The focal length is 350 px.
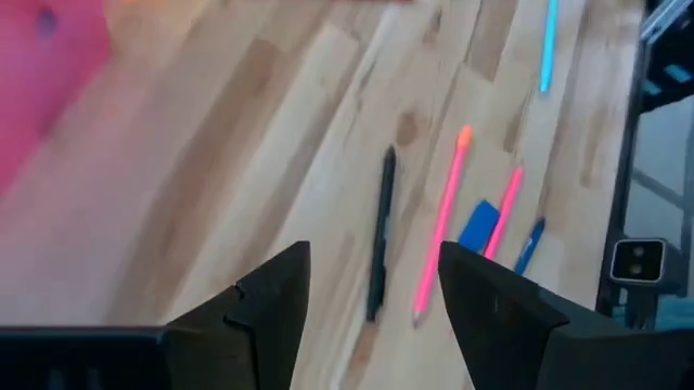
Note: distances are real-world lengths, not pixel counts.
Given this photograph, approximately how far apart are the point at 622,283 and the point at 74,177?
1.561 feet

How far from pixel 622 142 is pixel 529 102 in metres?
0.137

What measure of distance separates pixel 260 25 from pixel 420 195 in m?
0.198

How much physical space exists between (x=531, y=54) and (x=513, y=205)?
177 millimetres

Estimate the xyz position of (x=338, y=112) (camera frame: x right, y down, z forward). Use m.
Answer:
(-0.009, -0.074, 0.300)

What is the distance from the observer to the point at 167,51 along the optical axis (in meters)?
0.264

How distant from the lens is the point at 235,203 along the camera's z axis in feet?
0.854

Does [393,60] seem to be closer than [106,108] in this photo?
No

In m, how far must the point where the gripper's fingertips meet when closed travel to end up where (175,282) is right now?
0.187

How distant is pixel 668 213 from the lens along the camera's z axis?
39.9 centimetres

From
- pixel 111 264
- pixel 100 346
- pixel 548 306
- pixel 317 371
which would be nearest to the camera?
pixel 100 346

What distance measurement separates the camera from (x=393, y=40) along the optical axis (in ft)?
1.084

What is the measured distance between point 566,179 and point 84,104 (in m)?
0.432

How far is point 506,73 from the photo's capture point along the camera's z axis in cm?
36.8

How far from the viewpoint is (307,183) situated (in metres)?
0.280

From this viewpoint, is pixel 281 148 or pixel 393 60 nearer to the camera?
pixel 281 148

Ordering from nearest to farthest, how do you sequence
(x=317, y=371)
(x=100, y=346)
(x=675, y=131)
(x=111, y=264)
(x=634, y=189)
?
(x=100, y=346) < (x=111, y=264) < (x=317, y=371) < (x=634, y=189) < (x=675, y=131)

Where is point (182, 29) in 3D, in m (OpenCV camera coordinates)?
(-0.130, -0.131, 0.271)

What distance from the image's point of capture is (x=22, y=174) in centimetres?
22.2

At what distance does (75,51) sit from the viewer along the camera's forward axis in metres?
0.244

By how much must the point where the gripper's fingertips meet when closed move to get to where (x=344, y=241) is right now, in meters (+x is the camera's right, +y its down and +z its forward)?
(-0.014, 0.015, 0.171)

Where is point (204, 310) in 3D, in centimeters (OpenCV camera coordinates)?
(-2.7, 2.1, 6.4)

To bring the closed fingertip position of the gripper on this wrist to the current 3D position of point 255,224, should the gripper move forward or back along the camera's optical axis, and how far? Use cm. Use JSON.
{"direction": "forward", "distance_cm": 15.2}

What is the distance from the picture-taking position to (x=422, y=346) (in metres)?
0.285

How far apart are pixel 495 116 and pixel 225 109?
0.256 metres

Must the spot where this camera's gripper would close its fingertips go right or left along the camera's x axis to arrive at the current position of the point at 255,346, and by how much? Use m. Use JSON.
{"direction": "left", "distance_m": 0.026}

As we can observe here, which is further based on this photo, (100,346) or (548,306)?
(548,306)
